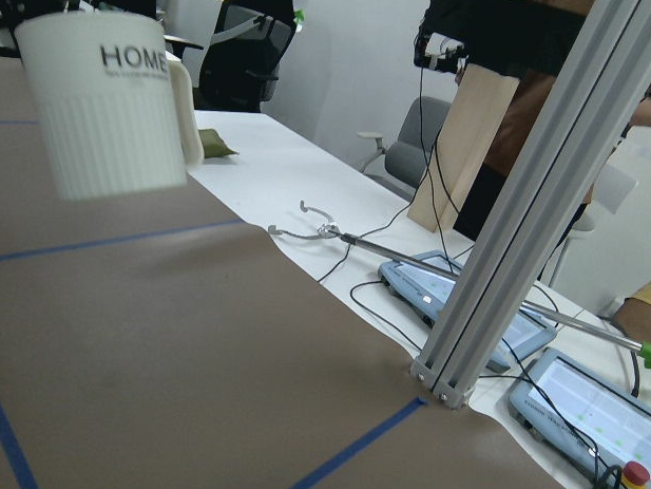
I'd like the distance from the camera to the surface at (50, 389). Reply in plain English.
41.7 centimetres.
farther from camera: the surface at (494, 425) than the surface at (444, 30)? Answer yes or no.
No.
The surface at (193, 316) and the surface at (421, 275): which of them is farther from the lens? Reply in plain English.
It's the surface at (421, 275).
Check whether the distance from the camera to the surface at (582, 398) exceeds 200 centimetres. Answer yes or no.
No.
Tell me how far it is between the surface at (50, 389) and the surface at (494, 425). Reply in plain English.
About 44.1 centimetres apart.
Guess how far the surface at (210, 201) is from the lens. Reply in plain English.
80.8 centimetres, roughly.
